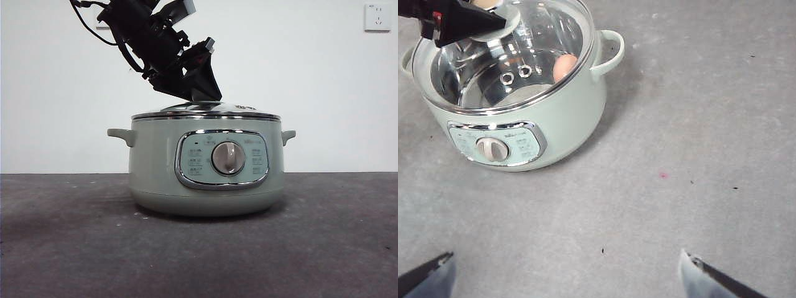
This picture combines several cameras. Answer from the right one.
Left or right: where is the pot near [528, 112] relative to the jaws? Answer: From what I can see, left.
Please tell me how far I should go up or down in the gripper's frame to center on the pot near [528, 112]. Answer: Offset is 0.007 m up.
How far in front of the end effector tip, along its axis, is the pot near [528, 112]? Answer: 0.300 m ahead.
